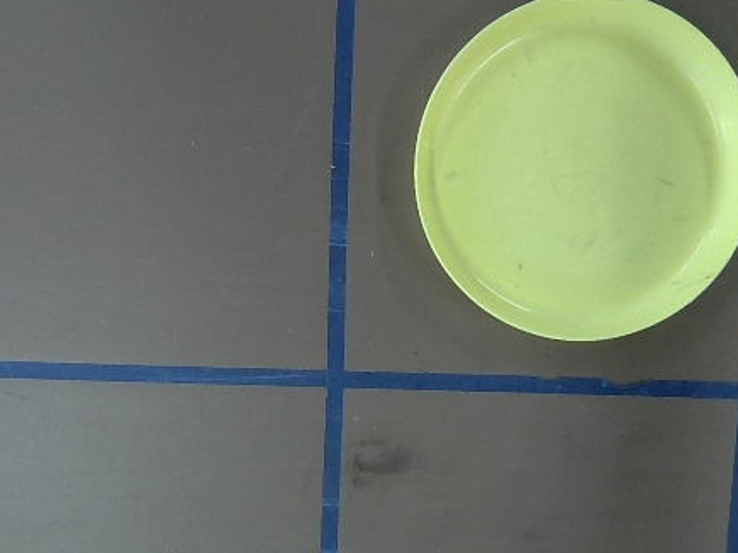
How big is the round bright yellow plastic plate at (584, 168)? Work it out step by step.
Actual size ~ 18.3 cm
Edges: (462, 289), (709, 42)
Size in pixels = sqrt((709 - 462)**2 + (289 - 42)**2) = 349 px
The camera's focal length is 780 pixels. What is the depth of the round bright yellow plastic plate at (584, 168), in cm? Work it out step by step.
Depth = focal length * actual size / size in pixels = 780 * 18.3 / 349 = 40.9 cm
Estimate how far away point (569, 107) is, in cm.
43.0
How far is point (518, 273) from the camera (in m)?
0.438
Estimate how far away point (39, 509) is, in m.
0.461
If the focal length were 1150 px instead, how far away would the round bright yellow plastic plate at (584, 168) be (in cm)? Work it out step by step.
Depth = focal length * actual size / size in pixels = 1150 * 18.3 / 349 = 60.3 cm
